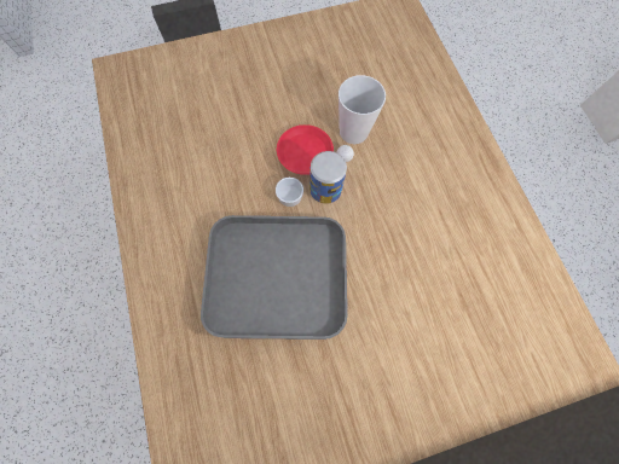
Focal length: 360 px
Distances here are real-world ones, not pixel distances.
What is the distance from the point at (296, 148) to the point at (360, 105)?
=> 18.0 cm
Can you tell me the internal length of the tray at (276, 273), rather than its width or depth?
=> 27.6 cm
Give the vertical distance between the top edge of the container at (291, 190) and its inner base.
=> 2.9 cm
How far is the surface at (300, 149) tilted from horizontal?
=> 0°
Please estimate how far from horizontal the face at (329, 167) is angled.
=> 0°
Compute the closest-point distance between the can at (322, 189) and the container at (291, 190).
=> 1.6 cm
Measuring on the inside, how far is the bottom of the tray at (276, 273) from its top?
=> 3.5 cm
